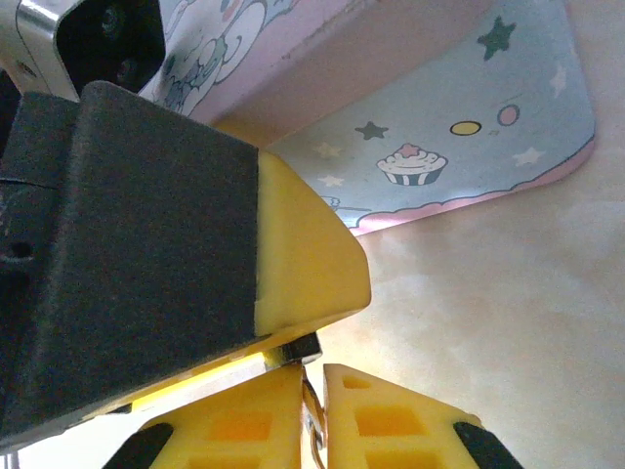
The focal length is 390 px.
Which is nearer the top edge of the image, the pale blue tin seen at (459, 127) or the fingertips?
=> the pale blue tin seen at (459, 127)
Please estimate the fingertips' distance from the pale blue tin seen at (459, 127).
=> roughly 6.7 cm
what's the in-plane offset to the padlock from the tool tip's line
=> left 0.5 cm and up 1.1 cm
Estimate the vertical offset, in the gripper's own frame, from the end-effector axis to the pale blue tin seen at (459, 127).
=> up 5.8 cm
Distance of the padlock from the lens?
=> roughly 8.8 cm
